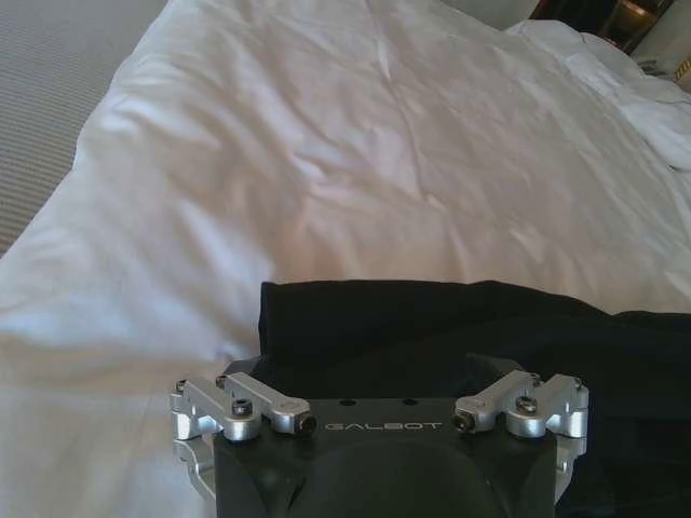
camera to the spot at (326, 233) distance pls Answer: Roughly 0.330 m.
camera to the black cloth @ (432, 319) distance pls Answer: Roughly 0.276 m.
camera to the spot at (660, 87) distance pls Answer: Roughly 1.278 m.
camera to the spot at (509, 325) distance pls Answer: Roughly 0.277 m.
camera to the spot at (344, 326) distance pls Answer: Roughly 0.249 m.
